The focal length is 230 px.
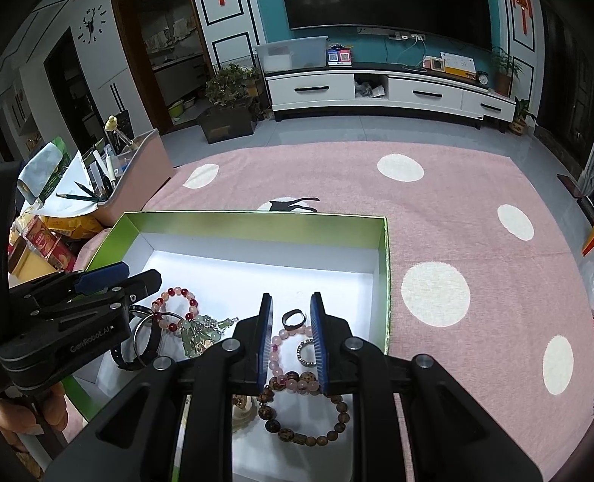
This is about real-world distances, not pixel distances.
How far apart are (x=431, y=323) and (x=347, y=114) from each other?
1.71m

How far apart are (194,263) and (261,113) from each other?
5.680ft

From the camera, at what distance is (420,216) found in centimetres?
24.7

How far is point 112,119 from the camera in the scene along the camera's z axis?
218mm

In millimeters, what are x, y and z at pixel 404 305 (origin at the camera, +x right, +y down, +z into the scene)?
(95, 57, 185)

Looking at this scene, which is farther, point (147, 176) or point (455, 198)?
point (147, 176)

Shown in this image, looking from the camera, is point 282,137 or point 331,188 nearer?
point 331,188

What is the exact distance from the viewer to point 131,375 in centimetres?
16.2

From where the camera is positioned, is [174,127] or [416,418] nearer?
[416,418]

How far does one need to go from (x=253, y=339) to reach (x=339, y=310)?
0.397 feet

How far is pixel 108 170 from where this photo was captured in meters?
0.29

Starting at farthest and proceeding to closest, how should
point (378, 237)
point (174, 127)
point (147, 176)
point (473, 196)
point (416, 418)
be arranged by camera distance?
point (174, 127)
point (147, 176)
point (473, 196)
point (378, 237)
point (416, 418)

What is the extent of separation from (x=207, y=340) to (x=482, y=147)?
1.83m

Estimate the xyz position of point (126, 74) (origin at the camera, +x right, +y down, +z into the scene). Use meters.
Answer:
(-1.752, -1.724, 1.432)

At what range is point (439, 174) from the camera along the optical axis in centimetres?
29.3

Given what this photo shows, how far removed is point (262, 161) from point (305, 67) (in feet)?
4.59

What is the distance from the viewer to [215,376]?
6.1 centimetres

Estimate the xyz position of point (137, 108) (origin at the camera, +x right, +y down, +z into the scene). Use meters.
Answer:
(-1.715, -1.443, 1.772)

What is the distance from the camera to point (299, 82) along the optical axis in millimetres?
1332

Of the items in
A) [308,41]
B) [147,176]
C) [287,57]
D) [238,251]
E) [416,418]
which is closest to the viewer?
[416,418]

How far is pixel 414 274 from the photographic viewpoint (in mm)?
202

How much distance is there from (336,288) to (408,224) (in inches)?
4.58

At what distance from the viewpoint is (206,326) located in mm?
189
